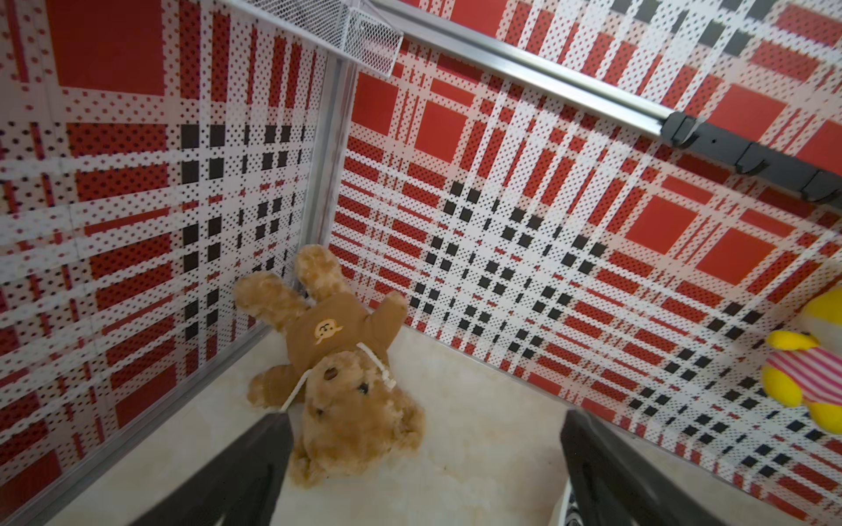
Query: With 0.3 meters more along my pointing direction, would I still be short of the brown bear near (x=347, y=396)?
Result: No
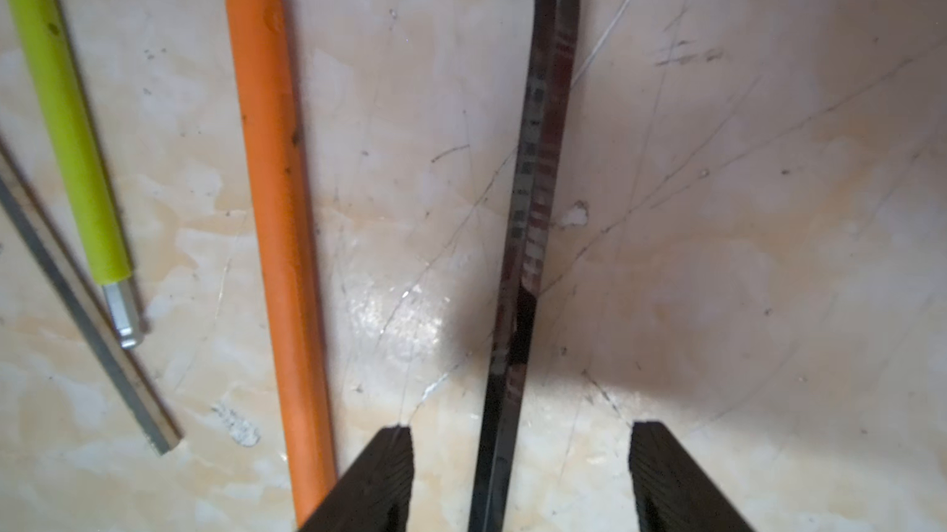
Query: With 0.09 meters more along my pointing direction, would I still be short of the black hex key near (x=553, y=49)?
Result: No
